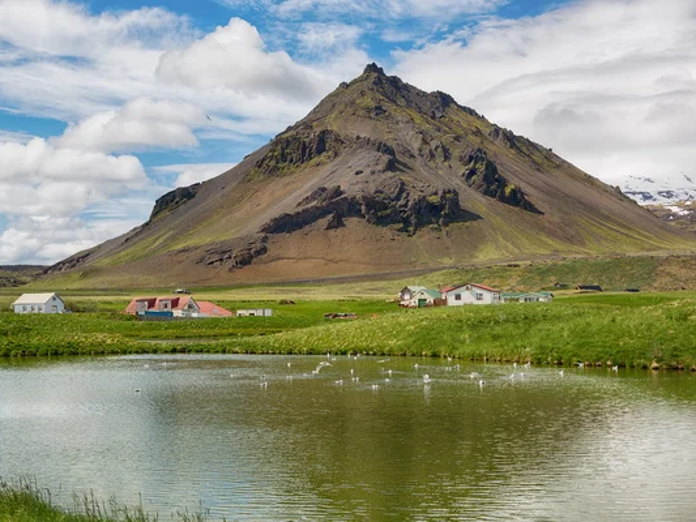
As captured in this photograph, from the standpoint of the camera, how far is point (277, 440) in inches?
1349

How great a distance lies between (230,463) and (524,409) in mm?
18365

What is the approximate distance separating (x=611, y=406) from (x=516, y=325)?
98.7 ft

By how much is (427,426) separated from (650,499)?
1342 centimetres

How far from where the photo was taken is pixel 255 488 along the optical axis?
86.9 feet

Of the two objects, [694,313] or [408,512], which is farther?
[694,313]

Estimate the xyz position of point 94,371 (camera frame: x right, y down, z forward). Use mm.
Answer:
(-21208, 9247, 62839)

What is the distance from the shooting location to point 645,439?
3393 cm

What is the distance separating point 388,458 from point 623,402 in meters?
18.9

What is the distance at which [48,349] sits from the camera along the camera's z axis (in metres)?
78.8

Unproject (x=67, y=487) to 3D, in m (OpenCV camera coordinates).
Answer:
(-10.06, 8.12, 26.88)

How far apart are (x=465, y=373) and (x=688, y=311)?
19.8m

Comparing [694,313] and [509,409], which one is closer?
[509,409]

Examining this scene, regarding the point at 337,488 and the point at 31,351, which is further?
the point at 31,351

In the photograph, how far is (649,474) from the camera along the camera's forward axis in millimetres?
27959

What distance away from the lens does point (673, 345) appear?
5778 centimetres

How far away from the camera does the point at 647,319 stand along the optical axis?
62154 mm

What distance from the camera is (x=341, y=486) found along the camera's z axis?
26.6 metres

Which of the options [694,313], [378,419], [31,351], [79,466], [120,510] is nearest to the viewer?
[120,510]

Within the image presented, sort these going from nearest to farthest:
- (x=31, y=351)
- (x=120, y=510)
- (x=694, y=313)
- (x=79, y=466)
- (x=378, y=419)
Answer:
(x=120, y=510), (x=79, y=466), (x=378, y=419), (x=694, y=313), (x=31, y=351)

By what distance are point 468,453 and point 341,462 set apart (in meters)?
5.33

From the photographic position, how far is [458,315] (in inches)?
3046

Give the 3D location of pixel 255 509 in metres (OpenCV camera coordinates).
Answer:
(-2.95, 7.93, 24.01)
